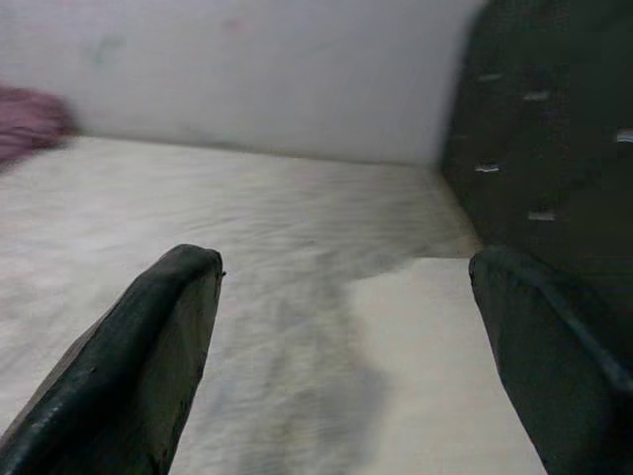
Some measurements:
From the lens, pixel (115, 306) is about 6.9 centimetres away.
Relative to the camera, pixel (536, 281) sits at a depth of 7.6 centimetres.
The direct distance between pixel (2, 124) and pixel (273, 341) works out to 114.6 centimetres.
